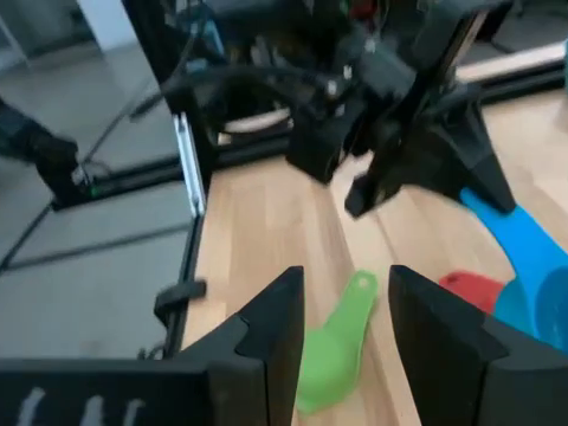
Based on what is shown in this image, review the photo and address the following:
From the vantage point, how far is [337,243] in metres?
0.43

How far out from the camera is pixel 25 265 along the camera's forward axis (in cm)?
214.2

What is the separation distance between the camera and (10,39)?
4.93m

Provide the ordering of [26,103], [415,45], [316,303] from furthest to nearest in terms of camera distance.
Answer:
[26,103] → [316,303] → [415,45]

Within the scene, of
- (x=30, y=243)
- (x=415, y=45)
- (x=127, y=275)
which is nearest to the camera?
(x=415, y=45)

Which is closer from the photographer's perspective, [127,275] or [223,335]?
[223,335]

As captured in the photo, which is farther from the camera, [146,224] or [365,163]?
[146,224]

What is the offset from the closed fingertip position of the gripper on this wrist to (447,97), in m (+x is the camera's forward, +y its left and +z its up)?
(0.116, -0.081, 0.088)

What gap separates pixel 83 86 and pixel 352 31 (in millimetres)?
5423

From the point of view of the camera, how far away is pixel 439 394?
0.236 ft

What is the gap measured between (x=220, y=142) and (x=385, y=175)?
46.0cm

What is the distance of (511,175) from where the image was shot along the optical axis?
0.44 metres

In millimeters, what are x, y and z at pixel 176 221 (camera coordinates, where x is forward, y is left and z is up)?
(2093, 570, -48)

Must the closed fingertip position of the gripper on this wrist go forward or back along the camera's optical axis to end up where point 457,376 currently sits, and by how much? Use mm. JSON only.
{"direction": "back", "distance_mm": 43}

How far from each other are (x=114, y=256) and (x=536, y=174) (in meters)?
1.96

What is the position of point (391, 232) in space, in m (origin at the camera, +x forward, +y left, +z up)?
(0.422, -0.120, -0.022)

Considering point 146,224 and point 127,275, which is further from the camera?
point 146,224

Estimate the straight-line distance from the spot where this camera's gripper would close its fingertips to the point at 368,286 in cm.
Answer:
26.2

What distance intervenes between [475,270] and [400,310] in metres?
0.30

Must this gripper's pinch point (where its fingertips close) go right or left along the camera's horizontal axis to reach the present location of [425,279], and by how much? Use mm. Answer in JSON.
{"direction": "right", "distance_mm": 17}

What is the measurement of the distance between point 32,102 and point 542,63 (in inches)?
219.89

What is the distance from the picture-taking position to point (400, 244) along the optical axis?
1.324 feet

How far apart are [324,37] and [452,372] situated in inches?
9.17

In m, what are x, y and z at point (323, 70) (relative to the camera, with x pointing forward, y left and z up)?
(0.252, -0.027, 0.094)

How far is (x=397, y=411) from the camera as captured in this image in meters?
0.27

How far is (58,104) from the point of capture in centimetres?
447.6

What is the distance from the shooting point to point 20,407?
3.8 cm
